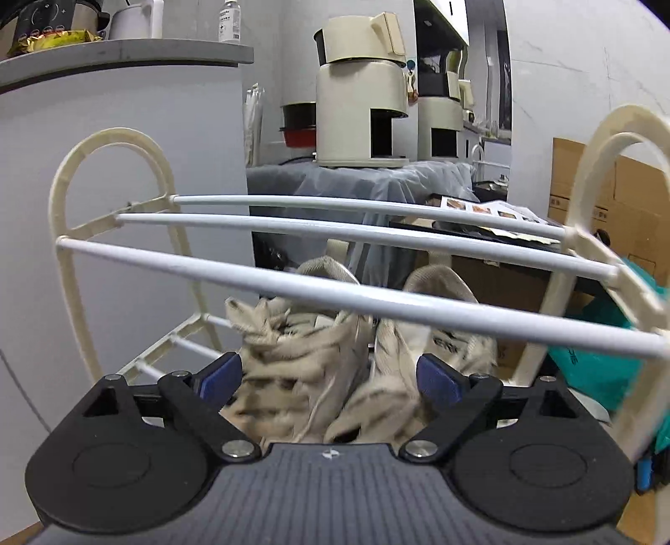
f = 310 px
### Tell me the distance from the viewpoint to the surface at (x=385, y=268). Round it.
~24 inches.

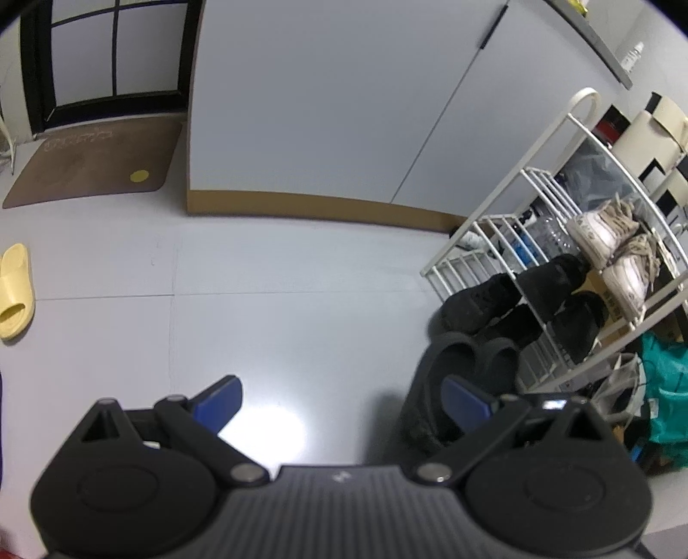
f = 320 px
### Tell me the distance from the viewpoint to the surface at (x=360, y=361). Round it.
~24 inches.

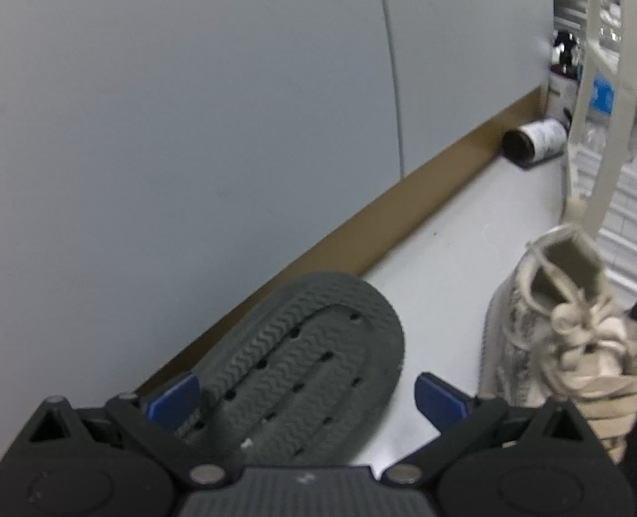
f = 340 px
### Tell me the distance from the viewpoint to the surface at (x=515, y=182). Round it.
~15 inches.

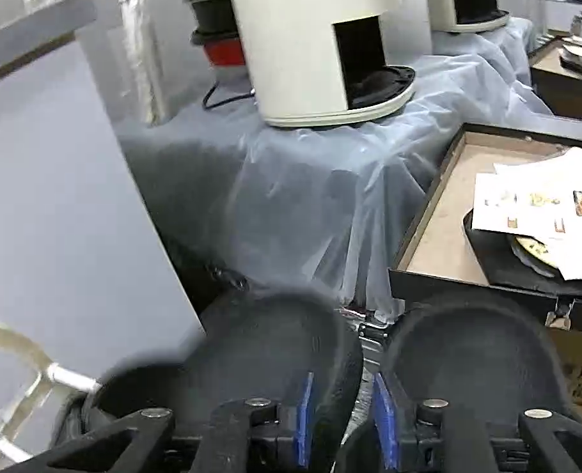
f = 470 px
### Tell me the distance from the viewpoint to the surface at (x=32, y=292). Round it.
~16 inches.

